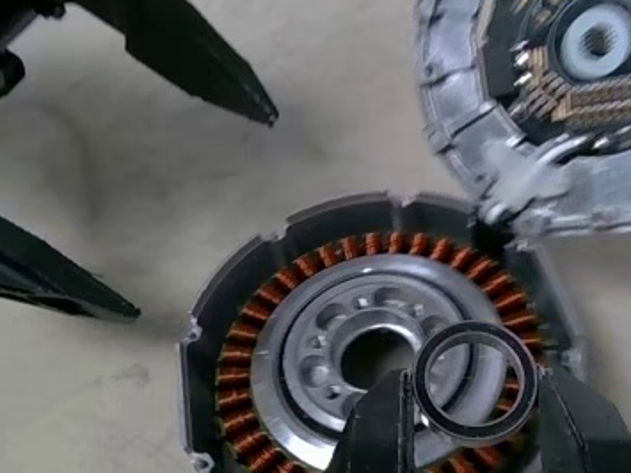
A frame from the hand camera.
| larger camera distance pixel (496, 105) or pixel (212, 171) | pixel (212, 171) |
| direct distance pixel (215, 47)–pixel (251, 191) | 42mm |
| estimated 3D distance, pixel (564, 443) to pixel (496, 105) | 100mm |
| pixel (564, 443) camera depth | 81mm |
| closer: pixel (251, 191) or pixel (368, 248) | pixel (368, 248) |
| pixel (212, 171) ↔ pixel (210, 153) distance | 9mm |
